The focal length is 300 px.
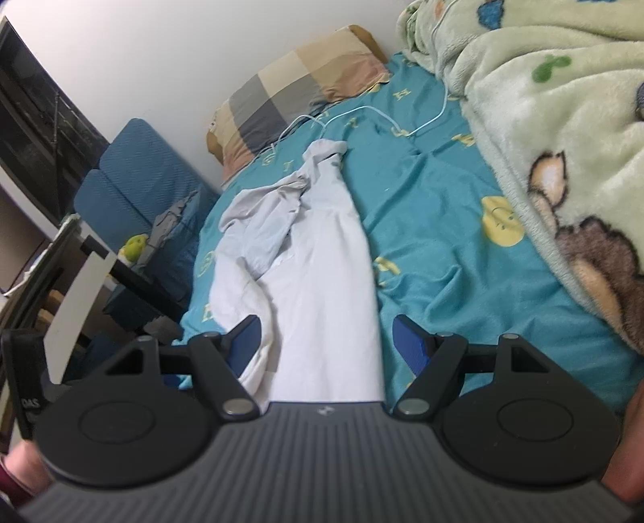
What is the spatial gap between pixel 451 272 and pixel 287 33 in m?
1.263

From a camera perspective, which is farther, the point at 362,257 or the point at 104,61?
the point at 104,61

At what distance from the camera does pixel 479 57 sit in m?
0.260

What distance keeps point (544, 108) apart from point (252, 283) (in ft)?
1.399

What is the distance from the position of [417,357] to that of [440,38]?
1.564ft

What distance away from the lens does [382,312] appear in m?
0.282

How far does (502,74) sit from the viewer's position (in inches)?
8.46

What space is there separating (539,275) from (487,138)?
0.160 metres

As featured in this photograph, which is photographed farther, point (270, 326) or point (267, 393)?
point (270, 326)

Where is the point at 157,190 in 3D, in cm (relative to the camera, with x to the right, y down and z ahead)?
(-85.7, -30.4, 132.1)

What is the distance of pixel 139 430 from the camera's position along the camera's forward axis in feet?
0.141

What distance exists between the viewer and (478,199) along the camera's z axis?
13.15 inches

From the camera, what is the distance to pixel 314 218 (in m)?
0.451

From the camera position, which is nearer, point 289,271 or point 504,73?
point 504,73

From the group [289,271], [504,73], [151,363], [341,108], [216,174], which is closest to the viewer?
[151,363]

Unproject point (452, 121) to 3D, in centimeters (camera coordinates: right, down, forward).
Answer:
(22.1, -22.8, 46.2)

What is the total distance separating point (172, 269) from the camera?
1149 millimetres

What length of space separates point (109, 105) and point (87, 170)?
20.12 inches

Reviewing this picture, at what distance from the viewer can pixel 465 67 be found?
29.5 cm

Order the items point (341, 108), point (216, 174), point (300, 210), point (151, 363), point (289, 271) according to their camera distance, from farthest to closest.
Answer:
point (216, 174), point (341, 108), point (300, 210), point (289, 271), point (151, 363)

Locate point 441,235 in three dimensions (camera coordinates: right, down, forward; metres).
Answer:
(0.134, -0.018, 0.332)

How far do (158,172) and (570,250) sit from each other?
156.6cm

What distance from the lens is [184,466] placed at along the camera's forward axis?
3.8 cm
